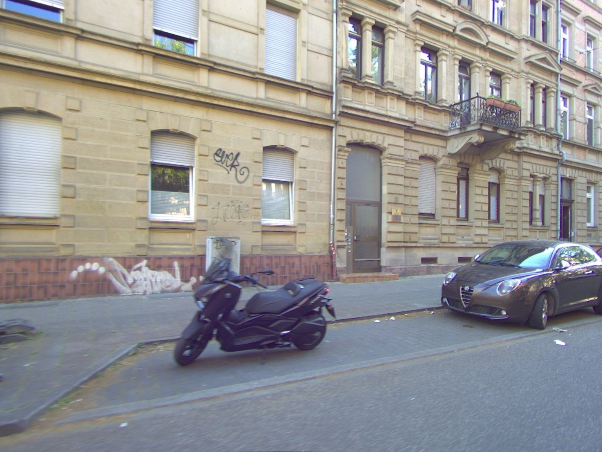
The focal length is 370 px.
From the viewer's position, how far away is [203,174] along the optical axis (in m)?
8.96

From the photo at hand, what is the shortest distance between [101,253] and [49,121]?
284cm

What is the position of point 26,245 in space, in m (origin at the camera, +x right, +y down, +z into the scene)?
(-5.49, 0.38, 7.14)

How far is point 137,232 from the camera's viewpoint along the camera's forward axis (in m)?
8.21

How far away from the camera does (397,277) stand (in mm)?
11176

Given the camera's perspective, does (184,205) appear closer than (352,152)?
Yes

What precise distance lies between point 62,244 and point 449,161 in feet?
40.4

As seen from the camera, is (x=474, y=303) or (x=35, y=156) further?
(x=35, y=156)

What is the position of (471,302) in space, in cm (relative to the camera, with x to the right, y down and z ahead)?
(298, 130, 667)

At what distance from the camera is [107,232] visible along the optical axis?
786 cm

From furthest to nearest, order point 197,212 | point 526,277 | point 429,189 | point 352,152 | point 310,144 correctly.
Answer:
point 429,189, point 352,152, point 310,144, point 197,212, point 526,277

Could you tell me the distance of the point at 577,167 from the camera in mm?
18577

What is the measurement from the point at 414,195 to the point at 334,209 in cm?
345

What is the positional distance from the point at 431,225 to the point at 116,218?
10222mm

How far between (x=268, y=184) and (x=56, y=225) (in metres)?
5.23

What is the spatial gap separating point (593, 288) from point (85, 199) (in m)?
10.5

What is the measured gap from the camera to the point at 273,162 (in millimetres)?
10257

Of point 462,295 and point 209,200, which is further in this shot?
point 209,200

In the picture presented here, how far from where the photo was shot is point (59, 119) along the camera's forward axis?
7.46 metres

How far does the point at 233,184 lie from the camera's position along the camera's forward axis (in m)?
9.41

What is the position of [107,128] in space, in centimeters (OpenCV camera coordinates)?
(-421, -204, 786)

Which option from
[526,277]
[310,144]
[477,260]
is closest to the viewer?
[526,277]

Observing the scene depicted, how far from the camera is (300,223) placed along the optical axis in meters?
10.4
